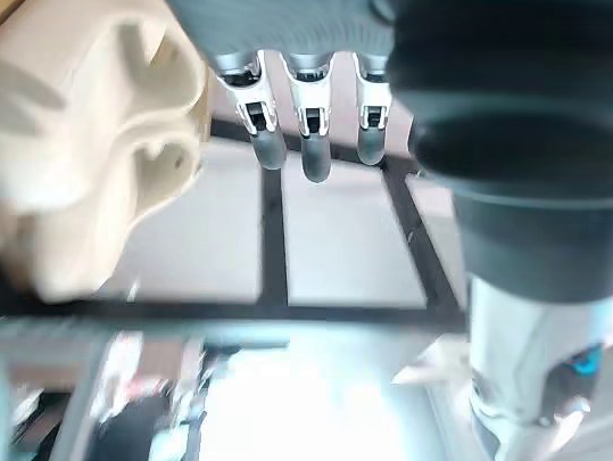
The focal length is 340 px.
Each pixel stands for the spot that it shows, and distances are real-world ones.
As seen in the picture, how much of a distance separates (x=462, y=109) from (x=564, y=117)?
14 mm

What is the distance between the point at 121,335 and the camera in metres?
0.22

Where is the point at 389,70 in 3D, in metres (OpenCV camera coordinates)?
(0.015, -0.028, 0.058)

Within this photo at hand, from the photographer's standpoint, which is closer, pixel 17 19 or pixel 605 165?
pixel 605 165

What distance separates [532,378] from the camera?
8.1 cm

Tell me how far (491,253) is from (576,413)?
6.1 centimetres

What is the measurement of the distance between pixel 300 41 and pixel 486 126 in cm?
4.2

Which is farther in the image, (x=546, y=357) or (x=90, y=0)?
(x=90, y=0)

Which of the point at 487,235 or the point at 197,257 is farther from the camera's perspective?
the point at 197,257

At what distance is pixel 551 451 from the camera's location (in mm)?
105

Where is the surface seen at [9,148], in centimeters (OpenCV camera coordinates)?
(-11.9, -3.3, 14.8)

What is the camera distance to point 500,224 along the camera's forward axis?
0.192 feet

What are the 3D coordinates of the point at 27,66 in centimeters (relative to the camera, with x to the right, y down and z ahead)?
(-11.0, -6.5, 14.5)

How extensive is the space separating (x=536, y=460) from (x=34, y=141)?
0.719ft

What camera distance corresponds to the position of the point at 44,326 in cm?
20.4

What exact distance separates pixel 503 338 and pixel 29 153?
18.6cm

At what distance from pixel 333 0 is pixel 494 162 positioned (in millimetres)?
38

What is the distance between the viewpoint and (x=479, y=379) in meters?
0.09

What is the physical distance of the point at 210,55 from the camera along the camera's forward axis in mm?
78

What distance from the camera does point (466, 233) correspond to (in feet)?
0.22

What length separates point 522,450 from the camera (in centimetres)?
9.9

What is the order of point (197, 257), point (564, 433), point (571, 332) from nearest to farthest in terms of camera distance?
point (571, 332) < point (564, 433) < point (197, 257)

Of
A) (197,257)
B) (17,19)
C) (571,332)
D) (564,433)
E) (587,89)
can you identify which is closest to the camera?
(587,89)
